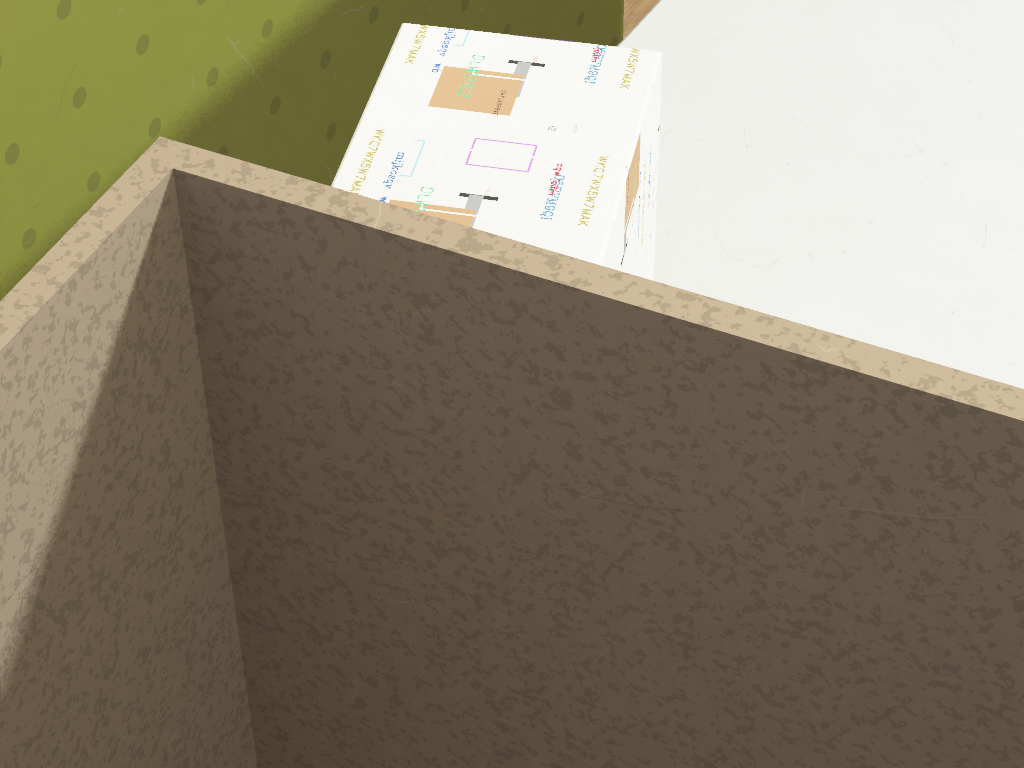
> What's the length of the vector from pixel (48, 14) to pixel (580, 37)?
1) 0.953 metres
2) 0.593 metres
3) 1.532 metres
2
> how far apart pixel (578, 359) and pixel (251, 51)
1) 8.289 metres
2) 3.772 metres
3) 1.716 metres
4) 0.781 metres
4
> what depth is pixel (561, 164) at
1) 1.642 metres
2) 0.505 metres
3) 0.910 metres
2
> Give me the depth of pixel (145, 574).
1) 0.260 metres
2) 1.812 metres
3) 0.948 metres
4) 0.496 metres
4
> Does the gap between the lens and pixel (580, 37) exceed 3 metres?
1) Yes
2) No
2
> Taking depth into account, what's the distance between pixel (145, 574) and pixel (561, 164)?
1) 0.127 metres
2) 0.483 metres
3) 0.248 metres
1
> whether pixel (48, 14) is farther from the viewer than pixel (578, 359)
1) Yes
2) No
1
